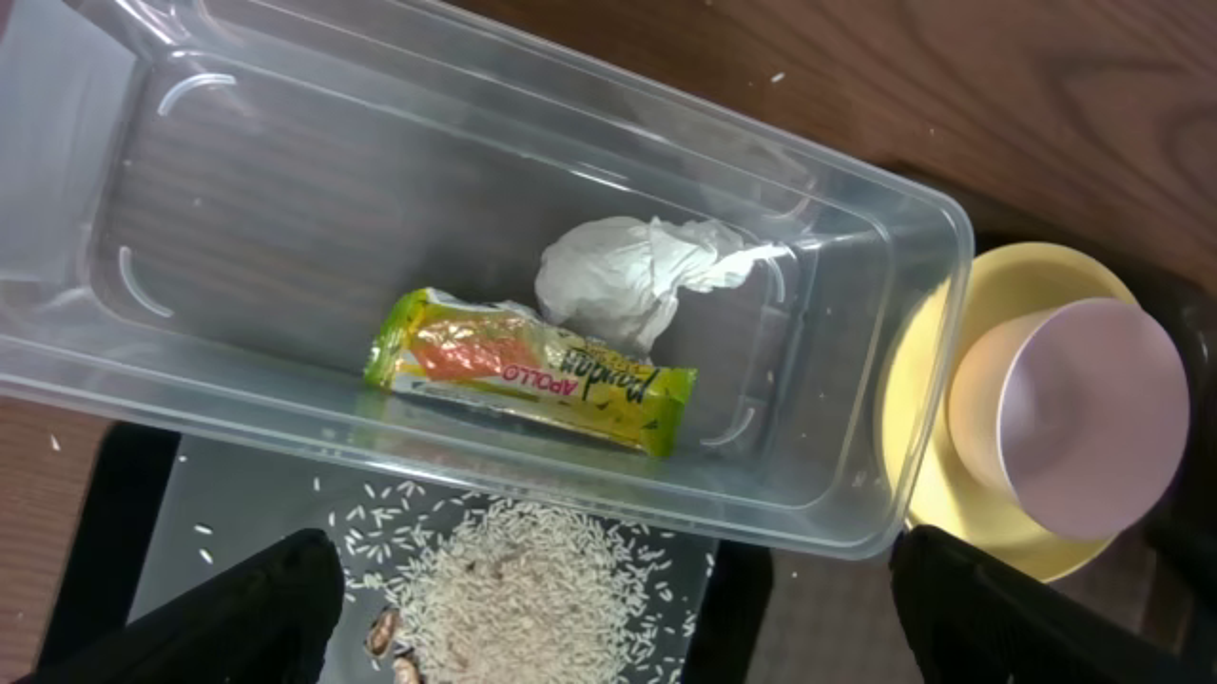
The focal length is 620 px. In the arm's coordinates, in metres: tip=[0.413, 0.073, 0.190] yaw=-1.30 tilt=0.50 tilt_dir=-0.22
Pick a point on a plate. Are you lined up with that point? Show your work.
Plate: at (1033, 276)
Spot straight below the gripper: (509, 411)
Gap right in the image ≈ 0.282 m
Gap up in the image ≈ 0.067 m
Image right, in the arm's axes = (cos(yaw), sin(yaw)) = (cos(-1.30), sin(-1.30)) = (0.267, -0.964)
Image up, in the arm's axes = (-sin(yaw), cos(yaw)) = (0.964, 0.267)
Move = gap right * image right + gap up * image up = 0.282 * (0.267, -0.964) + 0.067 * (0.964, 0.267) = (0.140, -0.254) m
Goal = tip + move = (0.413, 0.073) + (0.140, -0.254) = (0.553, -0.181) m
Length of the move = sqrt(0.140^2 + (-0.254)^2) = 0.290 m
Lined up (within 0.02 m)? 0.290 >= 0.02, so no
